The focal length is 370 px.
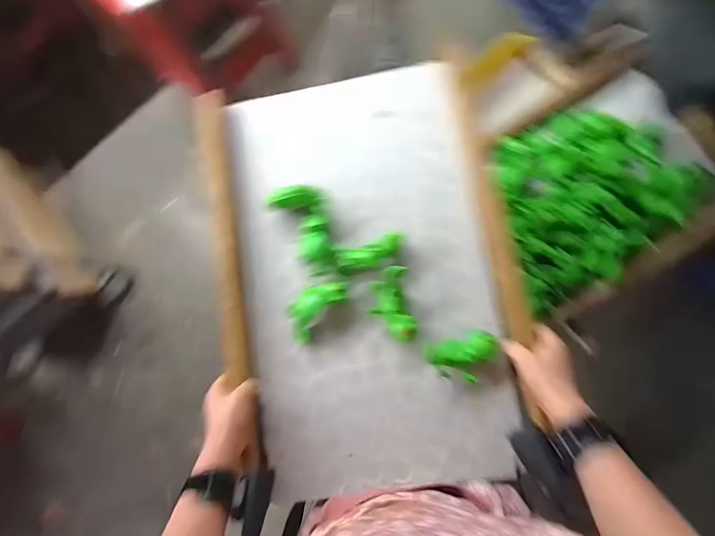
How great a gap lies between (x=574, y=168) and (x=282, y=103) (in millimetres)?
603

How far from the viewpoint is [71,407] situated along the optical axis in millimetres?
1307

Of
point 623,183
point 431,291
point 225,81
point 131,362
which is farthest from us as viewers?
point 131,362

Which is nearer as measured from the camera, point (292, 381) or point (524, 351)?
point (524, 351)

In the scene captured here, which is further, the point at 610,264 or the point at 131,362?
the point at 131,362

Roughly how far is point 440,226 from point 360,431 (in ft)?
1.04

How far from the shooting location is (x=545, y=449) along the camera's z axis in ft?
1.29

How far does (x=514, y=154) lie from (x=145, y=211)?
117.1 cm

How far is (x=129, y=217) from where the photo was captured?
1256 mm

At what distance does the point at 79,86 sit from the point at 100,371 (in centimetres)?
102.6

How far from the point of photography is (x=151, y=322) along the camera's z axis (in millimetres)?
1360

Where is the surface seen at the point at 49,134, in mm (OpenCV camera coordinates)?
(-1039, -449, 1255)

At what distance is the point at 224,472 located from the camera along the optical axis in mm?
406

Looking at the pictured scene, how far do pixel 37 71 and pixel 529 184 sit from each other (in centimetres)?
159.3

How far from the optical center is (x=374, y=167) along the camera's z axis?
0.58m

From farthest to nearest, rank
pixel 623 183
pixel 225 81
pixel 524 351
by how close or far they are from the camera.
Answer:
pixel 225 81, pixel 623 183, pixel 524 351

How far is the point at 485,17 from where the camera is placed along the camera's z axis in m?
1.19

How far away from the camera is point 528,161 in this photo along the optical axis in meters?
0.78

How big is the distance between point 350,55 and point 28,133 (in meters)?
1.18

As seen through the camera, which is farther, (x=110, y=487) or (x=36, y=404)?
(x=110, y=487)

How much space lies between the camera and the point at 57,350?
121.9 cm

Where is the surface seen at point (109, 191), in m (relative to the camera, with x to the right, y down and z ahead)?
(-0.814, -0.251, 1.223)

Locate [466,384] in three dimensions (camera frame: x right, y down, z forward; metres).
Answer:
(0.146, 0.157, 0.499)
